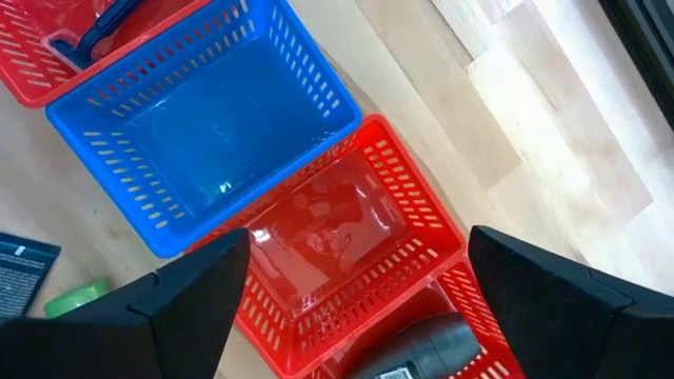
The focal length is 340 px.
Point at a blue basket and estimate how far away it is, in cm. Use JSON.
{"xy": [204, 117], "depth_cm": 25.8}
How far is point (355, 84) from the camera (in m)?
0.276
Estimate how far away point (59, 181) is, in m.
0.248
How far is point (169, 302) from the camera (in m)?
0.063
